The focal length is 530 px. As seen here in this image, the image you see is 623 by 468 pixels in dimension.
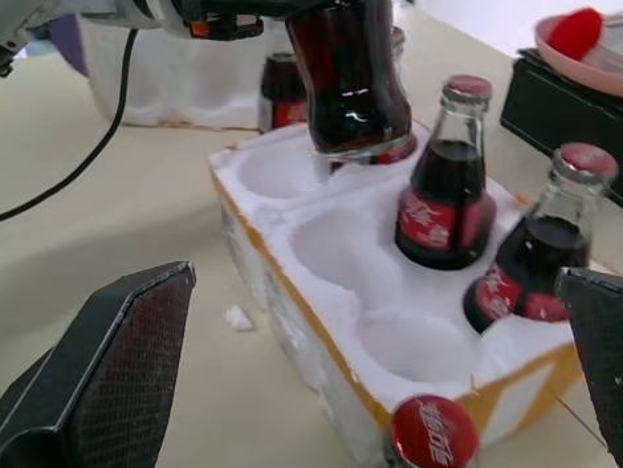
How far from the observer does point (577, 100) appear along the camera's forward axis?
1.749 feet

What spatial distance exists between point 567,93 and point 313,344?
0.41 meters

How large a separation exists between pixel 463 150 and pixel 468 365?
0.408 ft

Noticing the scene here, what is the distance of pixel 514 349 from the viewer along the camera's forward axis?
26.3 cm

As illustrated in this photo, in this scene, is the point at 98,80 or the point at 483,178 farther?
the point at 98,80

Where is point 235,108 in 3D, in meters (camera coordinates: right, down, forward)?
(-0.084, -0.138, 0.578)

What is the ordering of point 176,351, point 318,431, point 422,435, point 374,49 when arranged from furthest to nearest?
point 318,431
point 374,49
point 422,435
point 176,351

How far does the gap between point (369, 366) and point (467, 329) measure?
81 millimetres

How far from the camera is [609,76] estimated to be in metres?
0.49

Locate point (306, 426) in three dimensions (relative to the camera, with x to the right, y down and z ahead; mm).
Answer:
(-3, 125, 334)

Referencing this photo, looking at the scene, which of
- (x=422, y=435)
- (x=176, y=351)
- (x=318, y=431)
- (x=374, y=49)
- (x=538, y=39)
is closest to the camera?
(x=176, y=351)

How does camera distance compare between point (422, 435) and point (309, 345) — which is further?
point (309, 345)

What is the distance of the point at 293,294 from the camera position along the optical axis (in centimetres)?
30.1

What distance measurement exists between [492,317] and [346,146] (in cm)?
12.9

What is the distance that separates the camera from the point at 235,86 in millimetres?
564

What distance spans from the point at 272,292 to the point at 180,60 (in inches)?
12.43

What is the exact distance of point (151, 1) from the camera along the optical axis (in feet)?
0.86

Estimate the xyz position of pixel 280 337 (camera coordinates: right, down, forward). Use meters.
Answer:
(-0.022, 0.074, 0.369)

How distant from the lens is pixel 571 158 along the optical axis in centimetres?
24.5

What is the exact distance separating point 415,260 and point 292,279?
9.3cm

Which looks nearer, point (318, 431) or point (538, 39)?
point (318, 431)

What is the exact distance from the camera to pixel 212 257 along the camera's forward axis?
44.9cm

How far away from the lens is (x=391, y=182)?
0.37 meters
